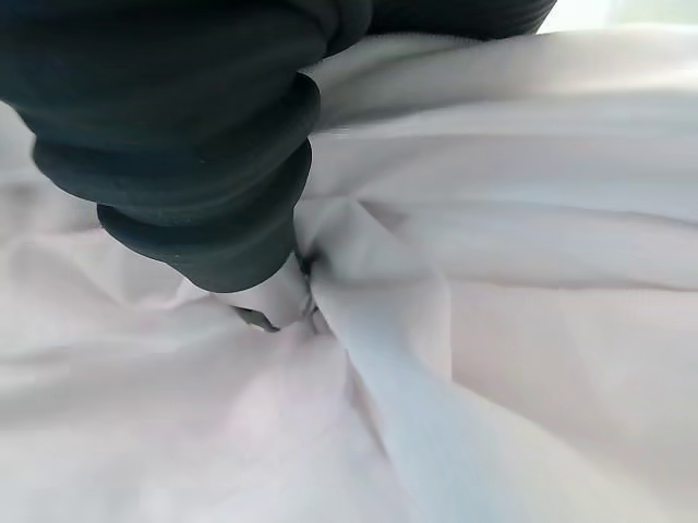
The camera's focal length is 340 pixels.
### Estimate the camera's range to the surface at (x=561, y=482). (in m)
0.094 metres.

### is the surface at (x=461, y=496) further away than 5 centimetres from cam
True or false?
True.

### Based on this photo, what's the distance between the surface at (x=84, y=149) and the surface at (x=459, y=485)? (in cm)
10.6 centimetres.

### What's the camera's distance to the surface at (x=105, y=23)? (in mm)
41 millimetres.

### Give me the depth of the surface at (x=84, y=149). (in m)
0.057 metres.

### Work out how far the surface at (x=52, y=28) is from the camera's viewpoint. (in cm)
3.9 centimetres.

